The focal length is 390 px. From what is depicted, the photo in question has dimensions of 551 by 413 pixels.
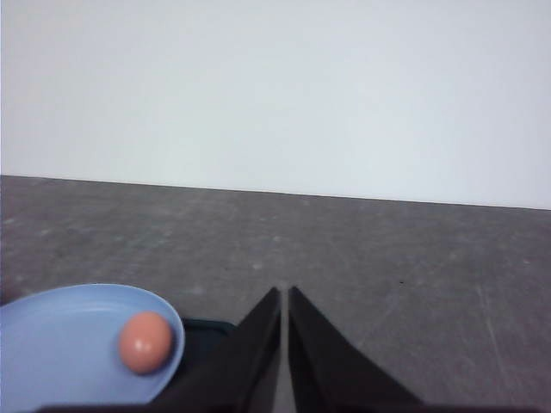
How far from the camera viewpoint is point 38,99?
742 mm

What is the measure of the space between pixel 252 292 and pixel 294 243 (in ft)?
0.44

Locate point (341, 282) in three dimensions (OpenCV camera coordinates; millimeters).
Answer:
(74, 97, 491)

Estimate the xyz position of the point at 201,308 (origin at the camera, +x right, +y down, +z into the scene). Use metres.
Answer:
(-0.091, 0.114, 0.433)

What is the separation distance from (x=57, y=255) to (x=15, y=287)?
0.248 feet

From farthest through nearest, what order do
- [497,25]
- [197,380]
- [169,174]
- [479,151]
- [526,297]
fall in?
[169,174] → [479,151] → [497,25] → [526,297] → [197,380]

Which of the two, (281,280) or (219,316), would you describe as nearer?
(219,316)

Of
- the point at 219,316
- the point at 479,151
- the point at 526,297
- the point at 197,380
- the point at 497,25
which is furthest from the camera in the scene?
the point at 479,151

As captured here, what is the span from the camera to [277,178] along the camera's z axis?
29.87 inches

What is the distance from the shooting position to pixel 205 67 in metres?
0.69

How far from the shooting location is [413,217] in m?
0.69

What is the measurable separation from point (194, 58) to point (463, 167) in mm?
522

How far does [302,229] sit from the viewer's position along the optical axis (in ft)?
2.06

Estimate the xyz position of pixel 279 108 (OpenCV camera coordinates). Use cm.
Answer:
(-0.6, -17.5, 70.4)

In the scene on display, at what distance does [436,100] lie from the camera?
0.67 m

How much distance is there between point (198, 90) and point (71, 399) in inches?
21.15

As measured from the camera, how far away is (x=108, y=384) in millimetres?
326

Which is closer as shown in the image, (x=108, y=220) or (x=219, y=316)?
(x=219, y=316)

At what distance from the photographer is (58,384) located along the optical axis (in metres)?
0.32

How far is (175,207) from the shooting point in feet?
2.25

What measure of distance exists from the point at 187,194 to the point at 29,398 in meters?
0.47

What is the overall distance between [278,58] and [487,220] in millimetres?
462

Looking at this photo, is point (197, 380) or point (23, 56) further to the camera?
point (23, 56)
